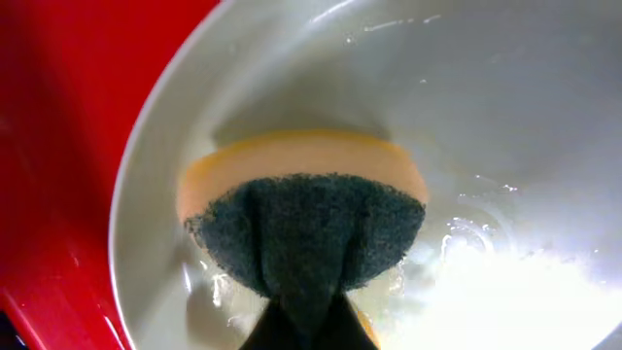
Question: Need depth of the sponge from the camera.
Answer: around 8.0 cm

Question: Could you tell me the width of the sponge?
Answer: around 5.3 cm

